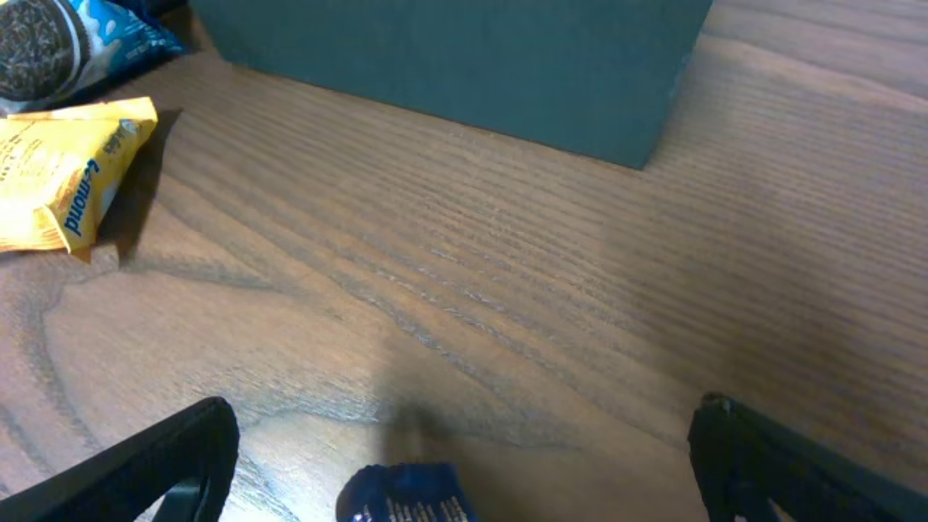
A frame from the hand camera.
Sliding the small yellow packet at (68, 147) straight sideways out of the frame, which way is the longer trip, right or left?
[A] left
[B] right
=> B
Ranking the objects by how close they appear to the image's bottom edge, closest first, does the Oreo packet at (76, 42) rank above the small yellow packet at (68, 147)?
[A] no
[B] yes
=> A
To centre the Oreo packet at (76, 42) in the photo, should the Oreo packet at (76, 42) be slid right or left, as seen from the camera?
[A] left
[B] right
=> B
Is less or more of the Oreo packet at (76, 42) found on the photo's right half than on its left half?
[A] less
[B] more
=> A
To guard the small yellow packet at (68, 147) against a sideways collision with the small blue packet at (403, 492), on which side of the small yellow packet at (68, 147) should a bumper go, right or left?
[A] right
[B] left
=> A
